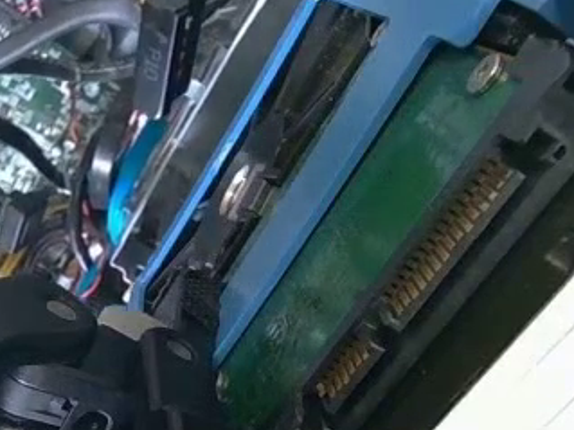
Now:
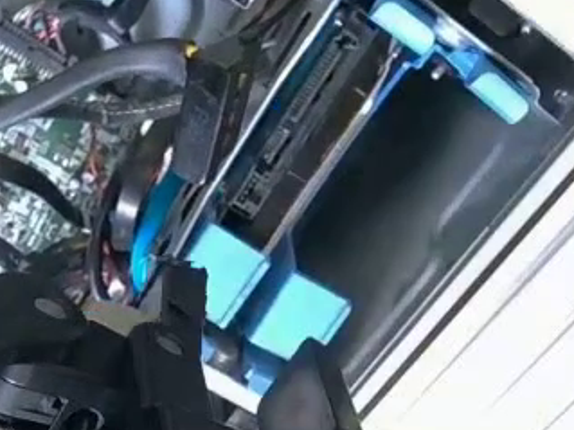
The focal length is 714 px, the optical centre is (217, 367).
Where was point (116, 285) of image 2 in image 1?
[96, 247]
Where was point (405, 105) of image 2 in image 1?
hidden
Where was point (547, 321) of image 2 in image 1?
hidden
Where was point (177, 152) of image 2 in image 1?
[137, 89]
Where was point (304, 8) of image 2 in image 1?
out of view
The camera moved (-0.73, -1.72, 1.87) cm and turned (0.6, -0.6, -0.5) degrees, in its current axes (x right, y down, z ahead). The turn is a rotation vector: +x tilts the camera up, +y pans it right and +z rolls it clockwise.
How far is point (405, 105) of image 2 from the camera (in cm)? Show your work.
Same point in image 1: hidden, so can't triangulate
Depth by eye ≈ 29.8 cm
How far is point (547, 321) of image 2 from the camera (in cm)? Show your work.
Same point in image 1: hidden, so can't triangulate
Depth by eye ≈ 38.6 cm
